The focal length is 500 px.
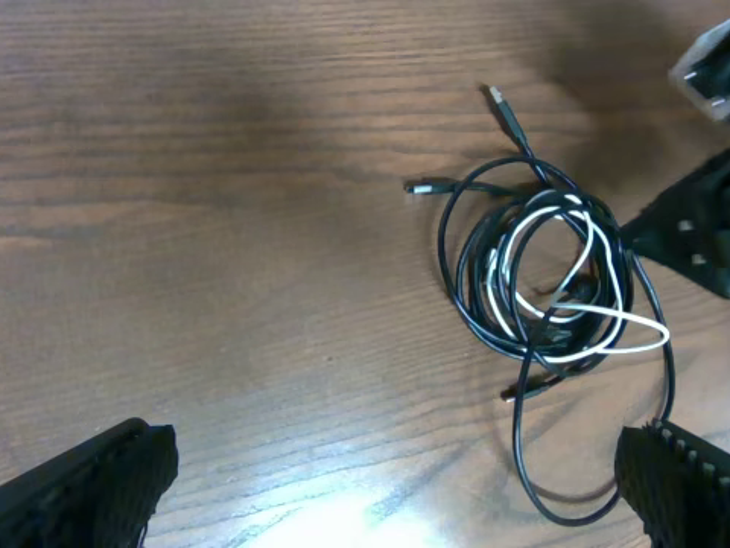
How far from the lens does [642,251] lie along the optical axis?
292 mm

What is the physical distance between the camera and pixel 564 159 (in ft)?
1.202

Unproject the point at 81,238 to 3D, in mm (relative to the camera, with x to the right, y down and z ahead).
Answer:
(-160, -20, 289)

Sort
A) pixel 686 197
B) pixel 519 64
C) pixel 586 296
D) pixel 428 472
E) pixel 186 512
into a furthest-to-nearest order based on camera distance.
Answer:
pixel 519 64 → pixel 586 296 → pixel 428 472 → pixel 186 512 → pixel 686 197

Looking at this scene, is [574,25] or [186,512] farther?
[574,25]

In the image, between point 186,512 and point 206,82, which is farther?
point 206,82

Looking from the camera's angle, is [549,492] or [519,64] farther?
[519,64]

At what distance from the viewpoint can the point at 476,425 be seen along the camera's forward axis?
316 millimetres

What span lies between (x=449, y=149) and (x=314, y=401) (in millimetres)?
193

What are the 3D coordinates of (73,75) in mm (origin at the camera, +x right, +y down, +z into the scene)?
(-173, -118, 304)

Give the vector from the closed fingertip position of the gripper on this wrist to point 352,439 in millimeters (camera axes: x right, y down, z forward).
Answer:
(-13, 66, 204)

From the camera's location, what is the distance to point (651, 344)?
0.350 m

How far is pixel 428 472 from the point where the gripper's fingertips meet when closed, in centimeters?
23.0

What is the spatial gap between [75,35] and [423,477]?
0.342 m

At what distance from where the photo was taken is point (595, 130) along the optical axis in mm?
377

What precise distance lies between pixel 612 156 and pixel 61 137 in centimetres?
37.9

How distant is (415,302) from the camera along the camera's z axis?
1.058 feet

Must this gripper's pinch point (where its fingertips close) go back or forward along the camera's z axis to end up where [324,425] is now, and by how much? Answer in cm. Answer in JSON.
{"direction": "forward", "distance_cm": 20.2}

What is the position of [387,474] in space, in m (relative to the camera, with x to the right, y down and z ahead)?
(0.014, 0.122, 0.299)

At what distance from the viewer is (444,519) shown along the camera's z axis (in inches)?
11.85

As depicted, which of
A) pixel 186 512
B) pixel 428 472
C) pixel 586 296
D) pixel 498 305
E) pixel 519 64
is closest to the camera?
pixel 186 512

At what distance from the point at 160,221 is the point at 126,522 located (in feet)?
0.790

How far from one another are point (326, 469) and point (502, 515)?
0.118 m

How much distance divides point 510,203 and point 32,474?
0.323 meters

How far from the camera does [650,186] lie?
0.378 metres

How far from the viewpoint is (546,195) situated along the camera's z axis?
336mm

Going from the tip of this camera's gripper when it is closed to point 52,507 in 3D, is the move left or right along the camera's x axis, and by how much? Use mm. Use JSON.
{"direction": "left", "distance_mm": 46}
